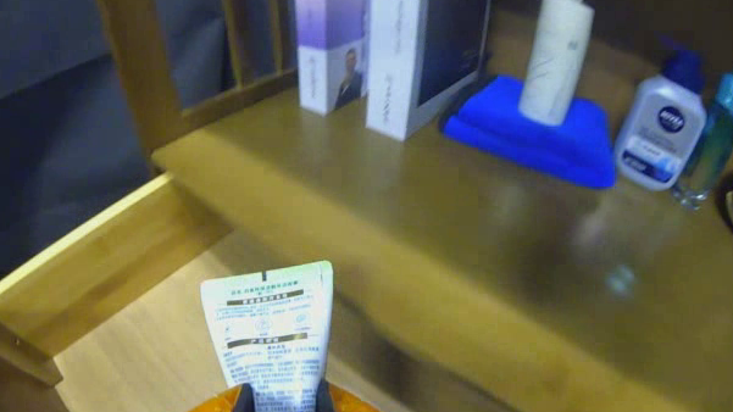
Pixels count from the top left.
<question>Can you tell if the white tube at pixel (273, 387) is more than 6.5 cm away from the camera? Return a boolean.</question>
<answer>True</answer>
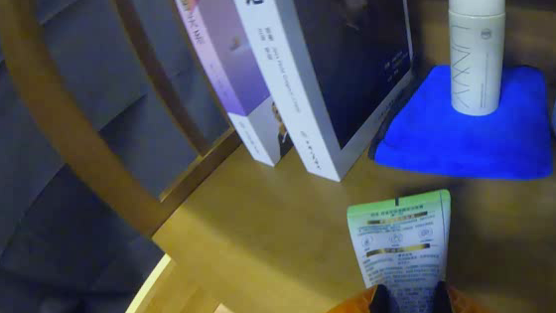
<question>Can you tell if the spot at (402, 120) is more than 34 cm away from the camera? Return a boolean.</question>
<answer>False</answer>
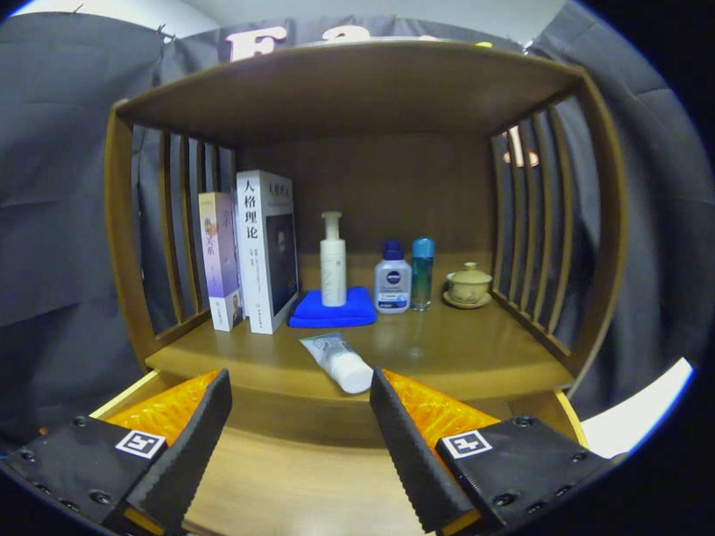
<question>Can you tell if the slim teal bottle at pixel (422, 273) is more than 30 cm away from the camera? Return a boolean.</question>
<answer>True</answer>
